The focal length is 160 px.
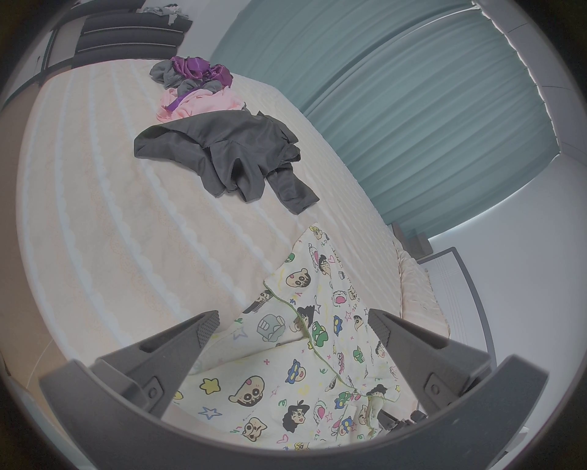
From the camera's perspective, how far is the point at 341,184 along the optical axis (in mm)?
795

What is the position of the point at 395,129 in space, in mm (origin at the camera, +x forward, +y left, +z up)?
(1035, -863, 889)

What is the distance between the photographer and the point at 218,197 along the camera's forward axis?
276mm

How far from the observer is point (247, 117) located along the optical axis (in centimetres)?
30.6

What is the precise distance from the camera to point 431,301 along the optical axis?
75.1cm

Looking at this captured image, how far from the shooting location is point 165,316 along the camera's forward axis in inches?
5.77

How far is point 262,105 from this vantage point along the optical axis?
0.61 metres

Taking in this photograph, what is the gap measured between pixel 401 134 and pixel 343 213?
3.652ft

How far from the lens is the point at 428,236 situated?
1.39m

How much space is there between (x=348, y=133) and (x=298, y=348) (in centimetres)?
155.6

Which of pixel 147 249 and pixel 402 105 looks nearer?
pixel 147 249

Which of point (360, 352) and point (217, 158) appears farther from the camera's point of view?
point (360, 352)

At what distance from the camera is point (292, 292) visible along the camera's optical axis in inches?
10.46

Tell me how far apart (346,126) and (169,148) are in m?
1.45

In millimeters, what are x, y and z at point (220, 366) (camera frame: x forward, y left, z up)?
(142, 85, -154)

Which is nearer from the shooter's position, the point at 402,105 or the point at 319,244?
the point at 319,244

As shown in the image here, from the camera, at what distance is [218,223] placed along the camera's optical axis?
253 mm

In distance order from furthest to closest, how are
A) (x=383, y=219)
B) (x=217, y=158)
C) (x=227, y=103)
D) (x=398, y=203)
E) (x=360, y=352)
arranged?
(x=383, y=219) > (x=398, y=203) > (x=360, y=352) > (x=227, y=103) > (x=217, y=158)

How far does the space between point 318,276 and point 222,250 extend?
21.3cm

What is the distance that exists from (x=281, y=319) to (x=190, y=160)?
30.5cm

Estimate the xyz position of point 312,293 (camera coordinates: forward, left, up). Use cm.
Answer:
(27.8, -3.6, -10.7)

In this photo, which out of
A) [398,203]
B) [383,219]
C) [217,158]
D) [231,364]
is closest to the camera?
[231,364]

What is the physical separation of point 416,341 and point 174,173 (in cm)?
35.2
